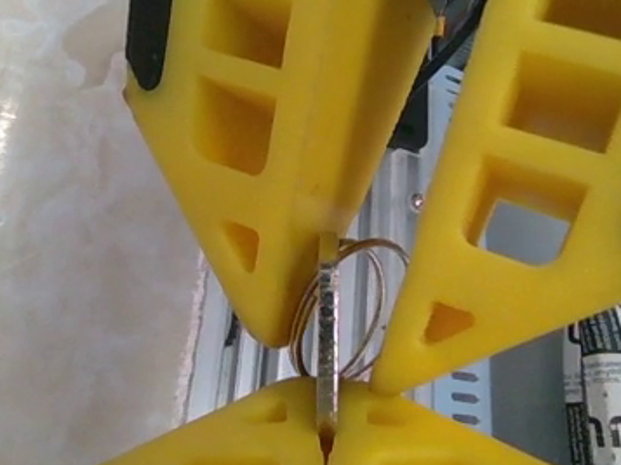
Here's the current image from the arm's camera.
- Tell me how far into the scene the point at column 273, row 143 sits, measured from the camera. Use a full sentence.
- The estimated depth of the point at column 273, row 143 from the camera is 7.9 cm.
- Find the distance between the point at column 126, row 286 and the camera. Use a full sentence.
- The range from the camera to the point at column 126, row 286 is 29.6 cm.
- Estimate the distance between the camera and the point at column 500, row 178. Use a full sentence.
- The distance between the lens and the point at column 500, row 178 is 7.7 cm.
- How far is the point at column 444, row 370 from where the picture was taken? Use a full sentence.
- From the lens, the point at column 444, row 370 is about 7.8 cm away.
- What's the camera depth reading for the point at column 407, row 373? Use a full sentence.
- The point at column 407, row 373 has a depth from the camera of 8.0 cm.
